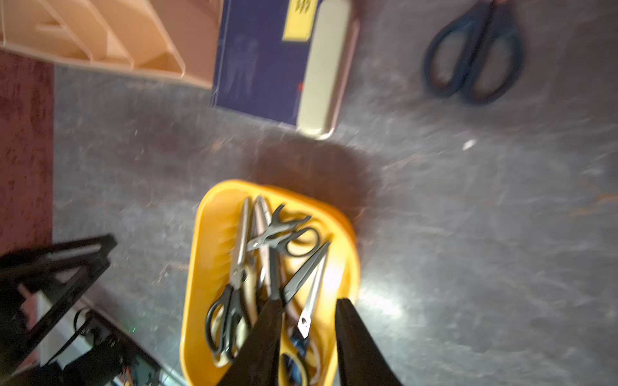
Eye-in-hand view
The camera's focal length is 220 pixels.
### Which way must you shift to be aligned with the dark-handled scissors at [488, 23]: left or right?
My answer: right.

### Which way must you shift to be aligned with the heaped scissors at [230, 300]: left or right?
My answer: left.

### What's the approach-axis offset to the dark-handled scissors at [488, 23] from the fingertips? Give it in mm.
The dark-handled scissors at [488, 23] is 142 mm ahead.

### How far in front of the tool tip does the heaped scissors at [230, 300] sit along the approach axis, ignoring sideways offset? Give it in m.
Approximately 0.113 m.

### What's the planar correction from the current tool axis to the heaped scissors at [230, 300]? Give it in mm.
The alignment correction needed for the heaped scissors at [230, 300] in gripper coordinates is 90 mm to the left and 136 mm down.

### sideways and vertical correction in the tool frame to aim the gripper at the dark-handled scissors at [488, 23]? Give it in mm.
It's 140 mm to the right and 122 mm up in the gripper's frame.

